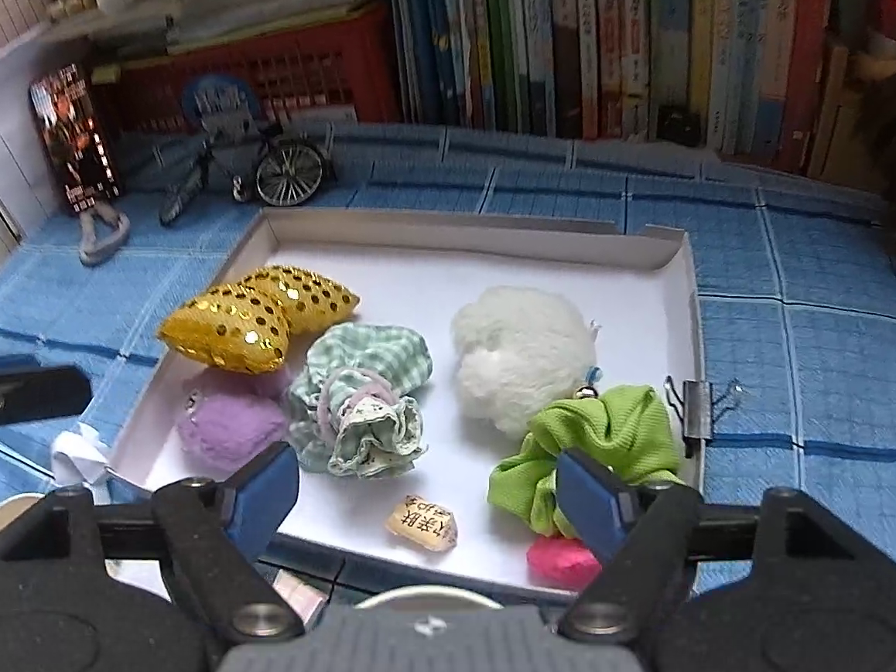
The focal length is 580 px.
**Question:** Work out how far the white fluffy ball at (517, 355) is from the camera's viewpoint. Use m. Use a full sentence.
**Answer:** Along the camera's viewing axis, the white fluffy ball at (517, 355) is 0.288 m out.

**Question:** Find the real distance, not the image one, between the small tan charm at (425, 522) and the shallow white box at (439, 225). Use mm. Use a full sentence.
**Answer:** The real-world distance between the small tan charm at (425, 522) and the shallow white box at (439, 225) is approximately 205 mm.

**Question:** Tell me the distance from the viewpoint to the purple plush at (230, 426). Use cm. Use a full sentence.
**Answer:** Relative to the camera, the purple plush at (230, 426) sits at a depth of 28.2 cm.

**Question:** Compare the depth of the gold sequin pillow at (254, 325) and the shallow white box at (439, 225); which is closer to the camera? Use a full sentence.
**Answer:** Comparing the gold sequin pillow at (254, 325) with the shallow white box at (439, 225), the nearer to the camera is the gold sequin pillow.

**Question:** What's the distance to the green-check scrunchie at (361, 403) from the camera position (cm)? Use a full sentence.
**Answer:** The estimated depth of the green-check scrunchie at (361, 403) from the camera is 26.0 cm.

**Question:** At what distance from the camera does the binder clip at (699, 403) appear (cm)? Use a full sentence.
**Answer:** The camera sees the binder clip at (699, 403) at a depth of 25.4 cm.

